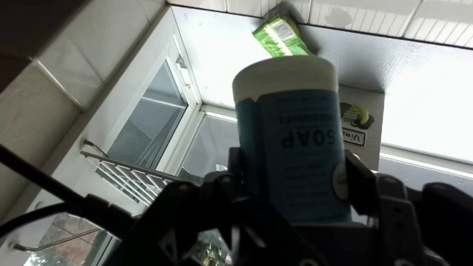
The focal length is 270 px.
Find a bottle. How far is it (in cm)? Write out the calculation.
Pixel: (286, 86)
Endpoints: (240, 146), (342, 136)
Apparent size = √((342 - 240)² + (146 - 136)²) = 102 px
True size ≈ 5.3 cm
Distance from the camera = focal length × true size / apparent size = 270 × 5.3 / 102 = 14.0 cm
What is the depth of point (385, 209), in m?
0.094
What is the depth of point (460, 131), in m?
0.581
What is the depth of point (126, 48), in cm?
46.9
